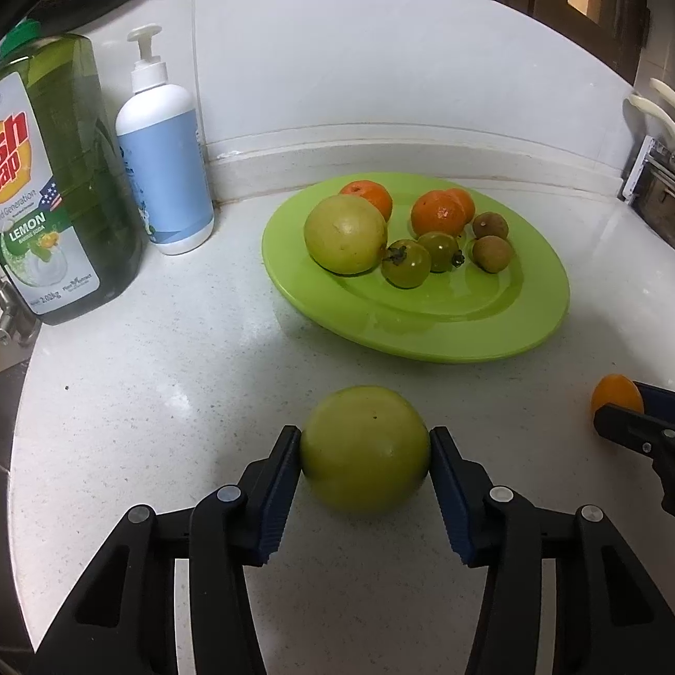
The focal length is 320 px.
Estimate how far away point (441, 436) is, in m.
0.105
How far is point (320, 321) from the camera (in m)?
0.154
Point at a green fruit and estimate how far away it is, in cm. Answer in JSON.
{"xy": [363, 446], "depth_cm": 9.3}
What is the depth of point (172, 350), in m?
0.162
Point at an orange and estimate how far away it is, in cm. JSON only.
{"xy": [369, 190], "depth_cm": 20.6}
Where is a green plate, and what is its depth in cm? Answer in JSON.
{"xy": [467, 315], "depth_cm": 18.3}
